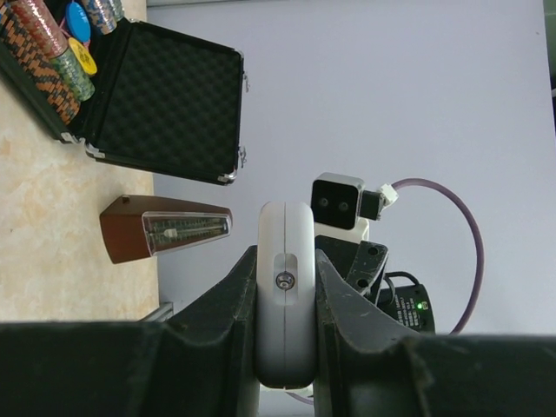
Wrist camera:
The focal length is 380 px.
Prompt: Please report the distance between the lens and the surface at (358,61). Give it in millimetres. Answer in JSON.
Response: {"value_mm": 888}

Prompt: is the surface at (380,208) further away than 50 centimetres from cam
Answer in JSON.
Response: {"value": false}

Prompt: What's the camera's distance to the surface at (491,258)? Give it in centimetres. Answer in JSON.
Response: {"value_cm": 86.0}

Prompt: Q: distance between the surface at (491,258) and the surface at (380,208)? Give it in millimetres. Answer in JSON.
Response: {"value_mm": 684}

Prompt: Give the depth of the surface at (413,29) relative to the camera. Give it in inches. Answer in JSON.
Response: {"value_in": 34.7}

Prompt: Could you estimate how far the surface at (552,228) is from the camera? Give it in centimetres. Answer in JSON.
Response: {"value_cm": 85.3}

